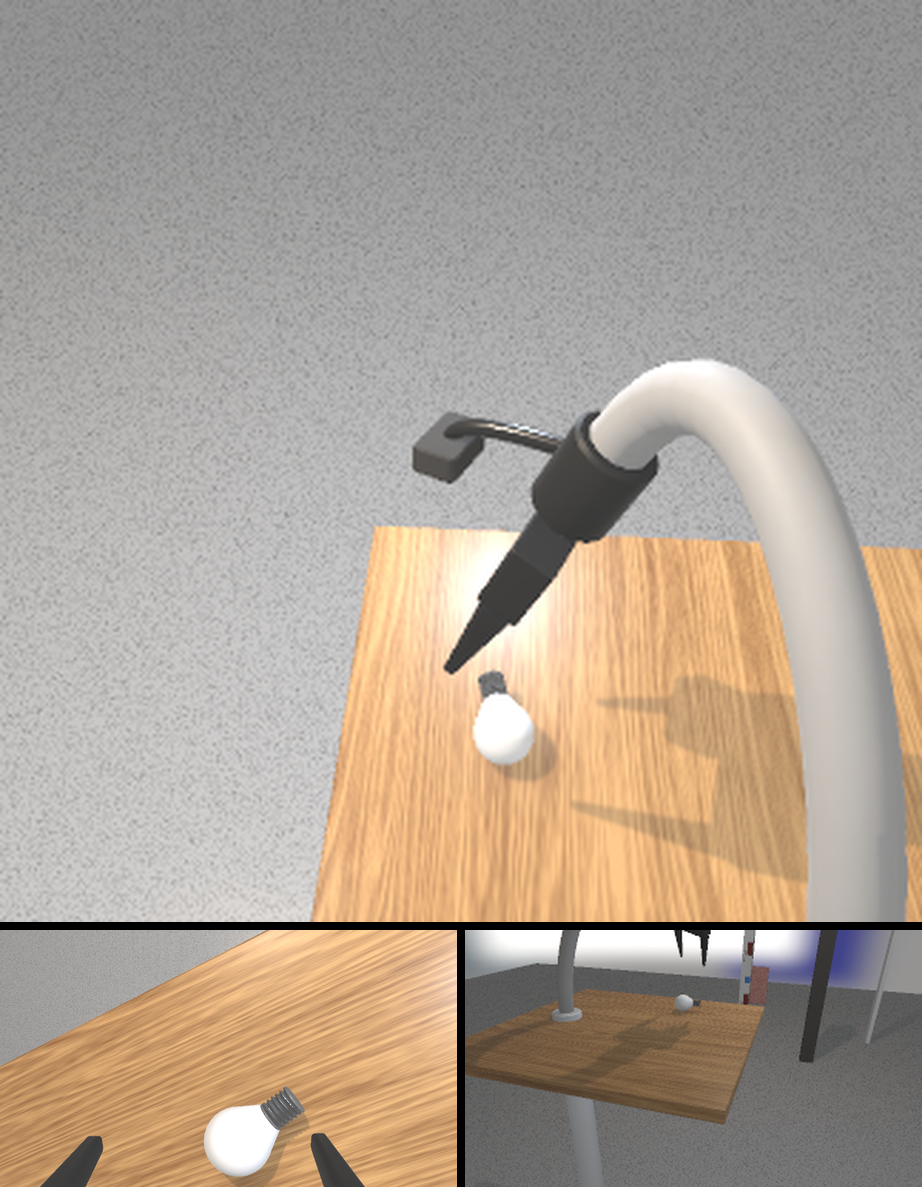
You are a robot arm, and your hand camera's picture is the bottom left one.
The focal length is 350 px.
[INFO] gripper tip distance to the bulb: 12 centimetres
